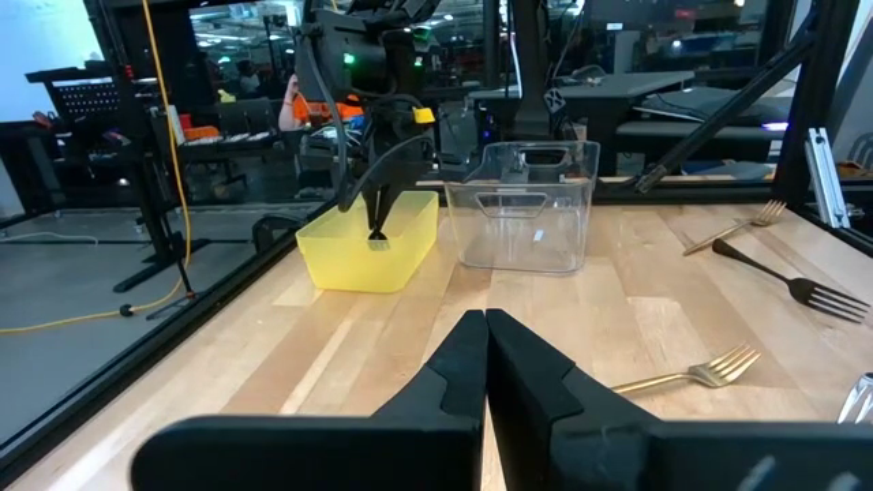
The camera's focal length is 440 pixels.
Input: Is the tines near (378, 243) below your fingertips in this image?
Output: No.
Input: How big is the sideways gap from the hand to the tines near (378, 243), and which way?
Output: To line the gripper up with the tines near (378, 243), it needs to move 76 millimeters left.
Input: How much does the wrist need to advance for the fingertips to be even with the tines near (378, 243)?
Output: To be level with the tines near (378, 243), the gripper must still advance 344 millimeters.
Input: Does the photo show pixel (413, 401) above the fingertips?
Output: No.
